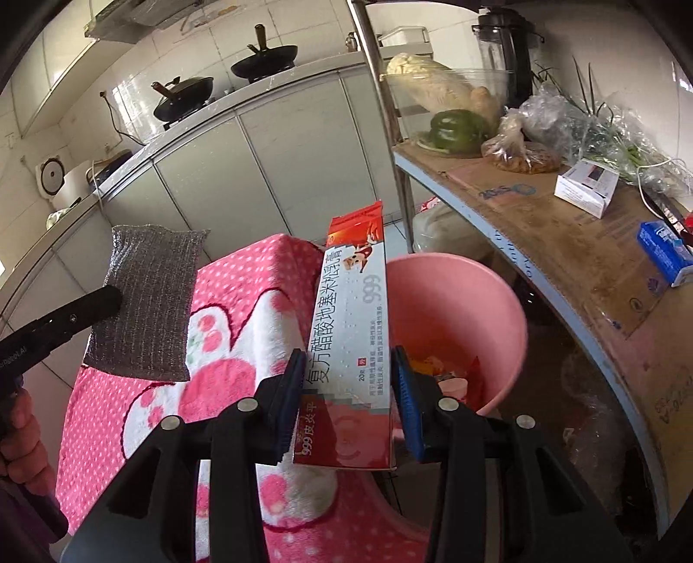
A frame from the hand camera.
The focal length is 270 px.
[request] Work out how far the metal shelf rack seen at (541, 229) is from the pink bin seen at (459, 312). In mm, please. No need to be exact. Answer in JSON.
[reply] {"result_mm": 173}
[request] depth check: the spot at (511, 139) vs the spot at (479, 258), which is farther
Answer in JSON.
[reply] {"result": "spot at (479, 258)"}
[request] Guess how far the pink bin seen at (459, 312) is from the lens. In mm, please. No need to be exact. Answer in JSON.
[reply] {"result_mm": 350}
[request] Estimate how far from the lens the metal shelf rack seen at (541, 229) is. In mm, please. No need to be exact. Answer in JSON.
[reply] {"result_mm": 208}
